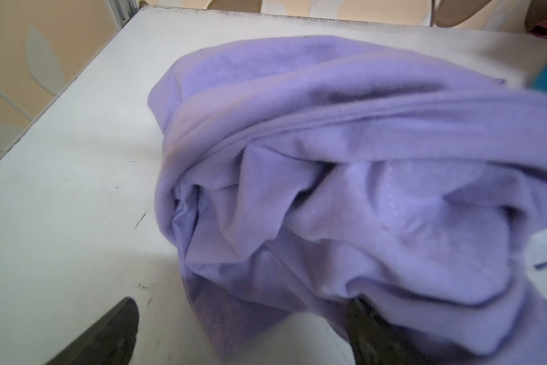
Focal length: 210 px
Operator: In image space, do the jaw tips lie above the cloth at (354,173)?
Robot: no
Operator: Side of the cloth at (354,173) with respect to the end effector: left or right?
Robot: right
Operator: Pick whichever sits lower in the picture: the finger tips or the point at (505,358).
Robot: the point at (505,358)
